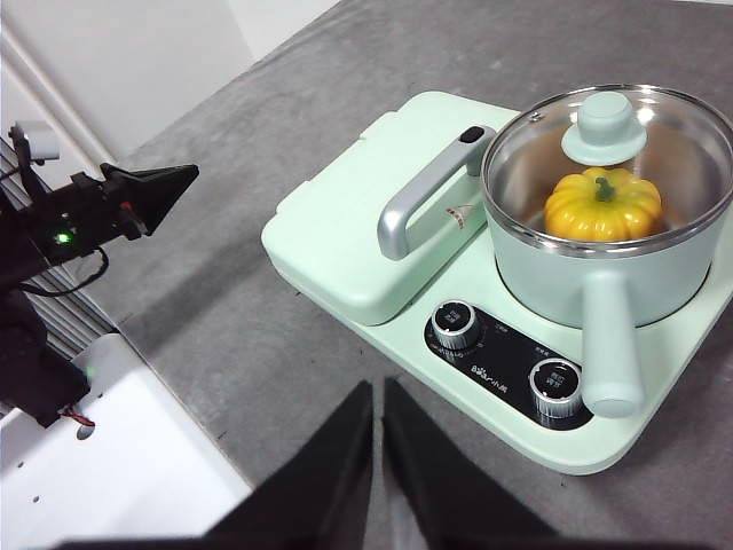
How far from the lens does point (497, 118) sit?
0.485 metres

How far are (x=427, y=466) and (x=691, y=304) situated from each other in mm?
344

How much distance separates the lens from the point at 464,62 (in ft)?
2.407

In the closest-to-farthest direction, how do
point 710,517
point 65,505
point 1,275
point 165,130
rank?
point 710,517, point 1,275, point 65,505, point 165,130

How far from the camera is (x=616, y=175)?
379 millimetres

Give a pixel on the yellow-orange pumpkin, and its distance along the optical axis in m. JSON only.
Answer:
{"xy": [604, 205], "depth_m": 0.368}

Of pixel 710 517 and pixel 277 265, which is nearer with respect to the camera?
pixel 710 517

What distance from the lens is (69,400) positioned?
1.713 ft

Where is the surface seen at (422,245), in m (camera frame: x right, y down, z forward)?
(0.038, -0.023, 0.419)

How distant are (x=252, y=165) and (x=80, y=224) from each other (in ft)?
1.029

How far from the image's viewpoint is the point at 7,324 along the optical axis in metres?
0.444

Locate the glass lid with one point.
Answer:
(606, 128)

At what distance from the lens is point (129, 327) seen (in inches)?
22.92

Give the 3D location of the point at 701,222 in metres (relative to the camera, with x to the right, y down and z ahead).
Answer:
(0.185, -0.029, 0.294)

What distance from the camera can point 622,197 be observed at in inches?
14.51

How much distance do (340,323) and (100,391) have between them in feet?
0.858

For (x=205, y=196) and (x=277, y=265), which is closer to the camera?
(x=277, y=265)

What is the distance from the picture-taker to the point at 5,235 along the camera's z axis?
405 millimetres

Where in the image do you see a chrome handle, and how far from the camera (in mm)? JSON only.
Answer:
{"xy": [424, 195], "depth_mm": 405}

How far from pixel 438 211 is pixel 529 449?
0.639 feet
